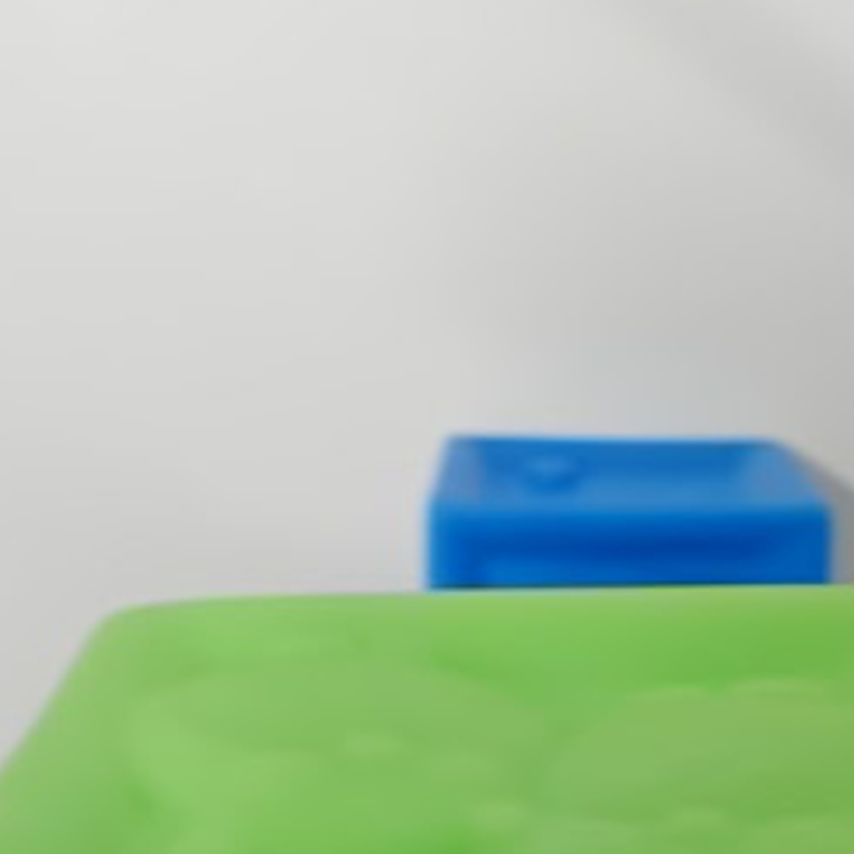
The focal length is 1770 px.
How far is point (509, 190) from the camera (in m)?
0.265
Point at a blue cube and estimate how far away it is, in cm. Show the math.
Location: (530, 509)
Edges: (432, 512), (827, 512)
Apparent size = 827 - 432 = 395 px
Actual size ≈ 5.1 cm
Depth = focal length × actual size / apparent size = 1770 × 5.1 / 395 = 22.9 cm
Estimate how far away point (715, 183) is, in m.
0.264
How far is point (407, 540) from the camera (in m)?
0.279
